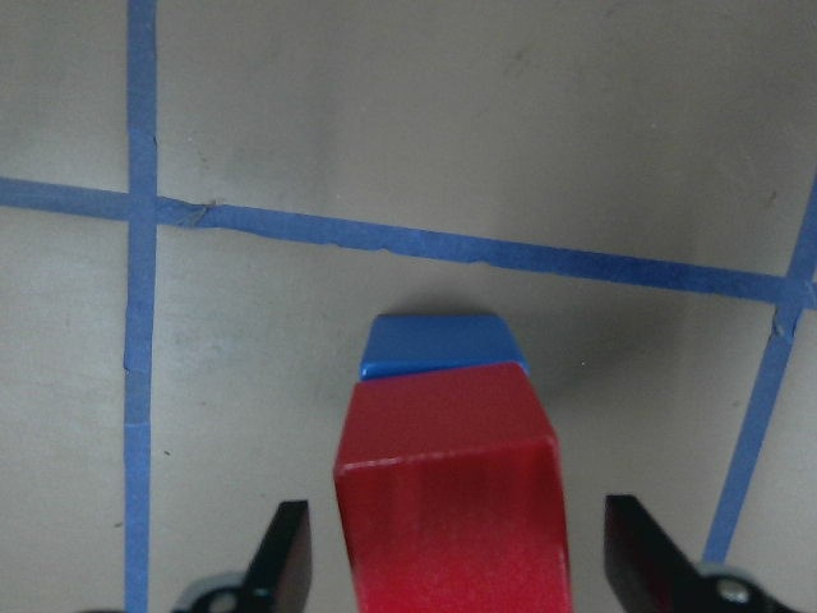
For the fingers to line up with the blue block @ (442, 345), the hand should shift 2 millimetres left.
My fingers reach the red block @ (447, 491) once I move 4 millimetres left, 20 millimetres up and 28 millimetres back.
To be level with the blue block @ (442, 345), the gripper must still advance 33 millimetres.
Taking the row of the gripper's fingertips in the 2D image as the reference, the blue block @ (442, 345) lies above it.
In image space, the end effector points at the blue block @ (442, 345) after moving up.
